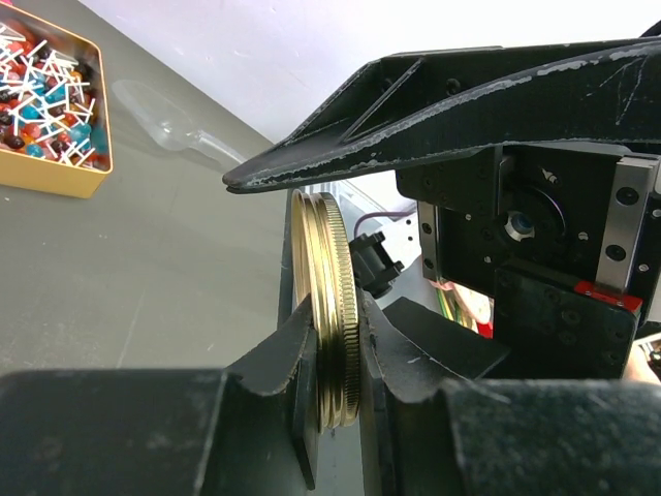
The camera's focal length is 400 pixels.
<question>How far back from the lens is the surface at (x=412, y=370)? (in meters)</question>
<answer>Close to 0.077 meters.</answer>
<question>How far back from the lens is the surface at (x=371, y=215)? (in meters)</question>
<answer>Looks like 0.888 meters.</answer>
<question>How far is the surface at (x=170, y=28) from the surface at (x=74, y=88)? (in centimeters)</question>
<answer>Best guess: 22.0 centimeters.</answer>
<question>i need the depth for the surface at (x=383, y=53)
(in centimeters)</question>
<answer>It's 66.5 centimeters away.</answer>
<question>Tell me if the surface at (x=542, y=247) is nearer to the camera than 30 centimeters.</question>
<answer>yes</answer>
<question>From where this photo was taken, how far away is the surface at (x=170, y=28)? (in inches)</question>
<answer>24.1 inches, roughly.</answer>
